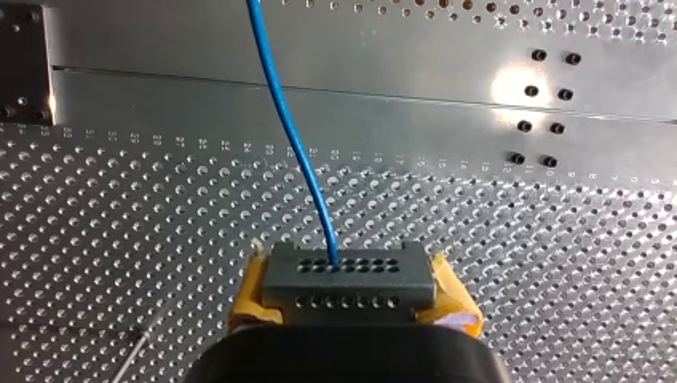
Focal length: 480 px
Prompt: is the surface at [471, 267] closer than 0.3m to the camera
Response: nope

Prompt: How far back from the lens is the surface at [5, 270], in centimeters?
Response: 47

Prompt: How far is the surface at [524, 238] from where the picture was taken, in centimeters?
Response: 47

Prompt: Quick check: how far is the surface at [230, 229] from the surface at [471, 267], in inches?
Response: 9

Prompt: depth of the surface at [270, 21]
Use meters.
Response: 0.40

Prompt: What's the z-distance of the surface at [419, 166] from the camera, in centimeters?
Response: 44

